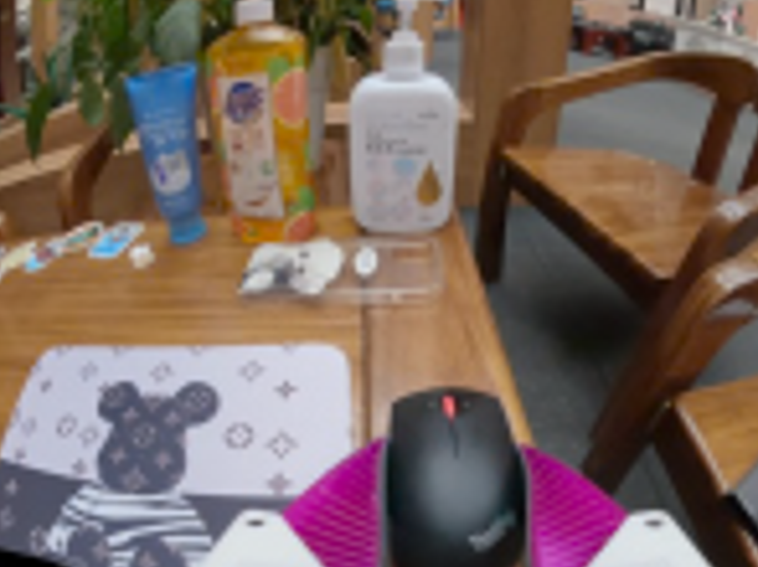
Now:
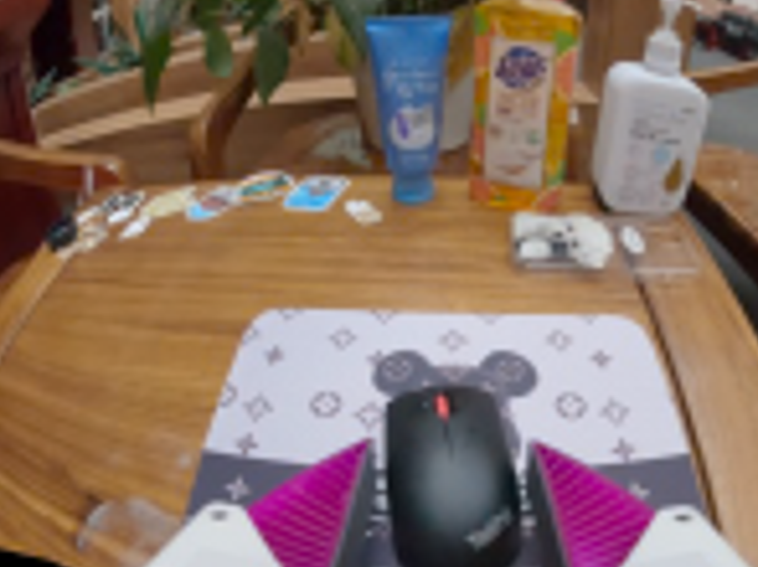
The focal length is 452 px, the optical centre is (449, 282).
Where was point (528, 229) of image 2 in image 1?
[262, 260]
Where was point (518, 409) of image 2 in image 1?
[191, 438]
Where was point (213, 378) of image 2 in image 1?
[10, 405]
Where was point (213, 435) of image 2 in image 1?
[5, 447]
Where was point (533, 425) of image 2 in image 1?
[199, 453]
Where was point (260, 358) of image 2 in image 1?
[37, 388]
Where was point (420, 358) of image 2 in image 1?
[133, 388]
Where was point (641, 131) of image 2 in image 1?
[377, 144]
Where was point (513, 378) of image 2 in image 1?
[197, 408]
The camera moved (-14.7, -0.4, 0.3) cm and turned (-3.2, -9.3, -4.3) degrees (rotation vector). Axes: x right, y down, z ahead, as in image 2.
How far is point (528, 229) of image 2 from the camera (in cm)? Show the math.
Same point in image 1: (262, 260)
Lens distortion: too large to triangulate
Depth ≈ 34.1 cm
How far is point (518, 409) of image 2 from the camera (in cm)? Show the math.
Same point in image 1: (191, 438)
Lens distortion: too large to triangulate
Depth ≈ 23.0 cm
